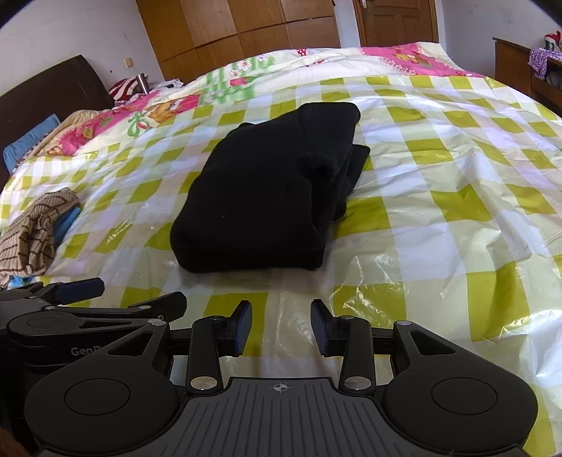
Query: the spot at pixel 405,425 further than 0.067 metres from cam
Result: Nope
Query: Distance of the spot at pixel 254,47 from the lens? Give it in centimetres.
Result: That's 176 centimetres.
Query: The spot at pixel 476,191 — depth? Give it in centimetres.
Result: Its depth is about 22 centimetres.
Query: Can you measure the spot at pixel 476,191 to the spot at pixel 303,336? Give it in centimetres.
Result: Just about 23 centimetres.
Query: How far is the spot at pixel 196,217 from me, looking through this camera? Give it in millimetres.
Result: It's roughly 231 millimetres from the lens.
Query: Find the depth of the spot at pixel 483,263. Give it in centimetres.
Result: Roughly 17 centimetres from the viewpoint.
